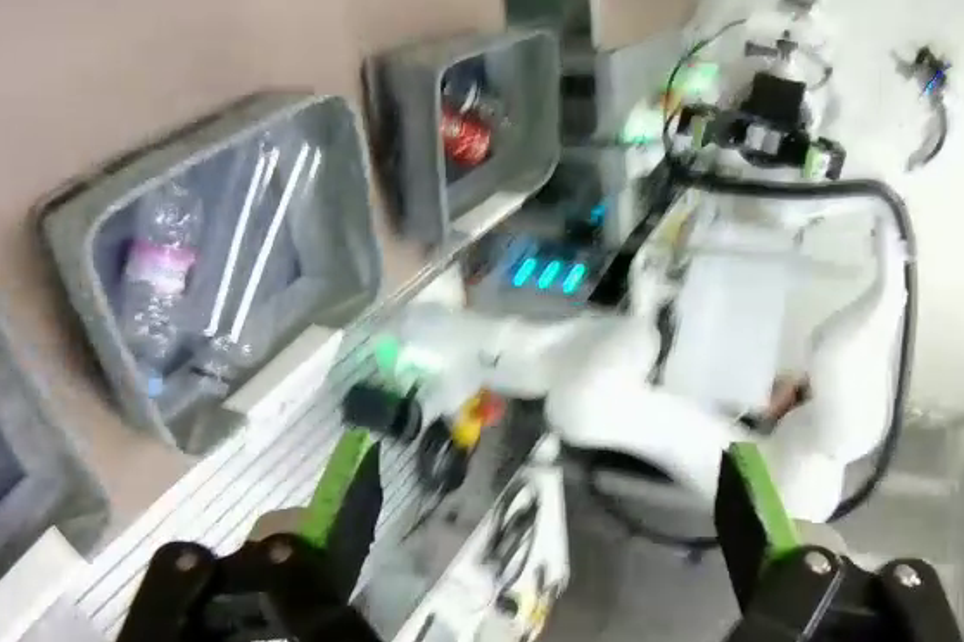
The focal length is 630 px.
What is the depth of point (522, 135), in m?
0.92
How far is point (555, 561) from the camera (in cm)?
146.9
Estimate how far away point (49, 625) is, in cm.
49.0
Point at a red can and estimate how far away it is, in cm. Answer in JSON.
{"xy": [467, 137], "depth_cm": 79.3}
